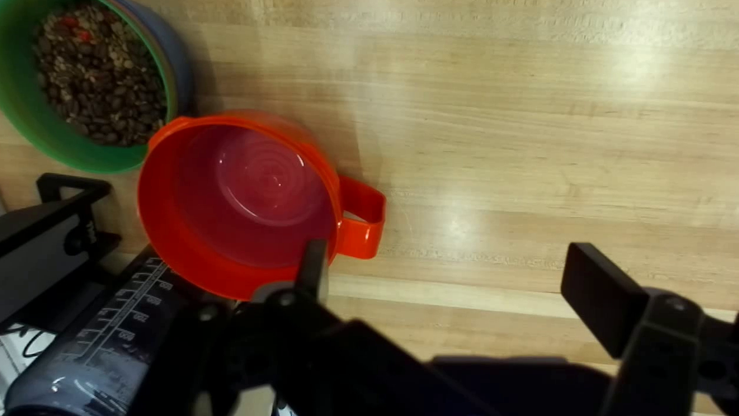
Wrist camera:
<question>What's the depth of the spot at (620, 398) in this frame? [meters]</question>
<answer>0.074m.</answer>
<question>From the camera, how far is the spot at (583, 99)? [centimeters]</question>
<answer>The camera is 30.4cm from the spot at (583, 99).</answer>
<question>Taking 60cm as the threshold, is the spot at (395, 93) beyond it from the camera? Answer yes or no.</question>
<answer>No.</answer>
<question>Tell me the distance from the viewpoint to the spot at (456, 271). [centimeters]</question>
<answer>Maybe 38.2cm.</answer>
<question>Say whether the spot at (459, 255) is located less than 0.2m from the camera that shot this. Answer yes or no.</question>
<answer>No.</answer>
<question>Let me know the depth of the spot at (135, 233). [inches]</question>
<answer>It's 15.6in away.</answer>
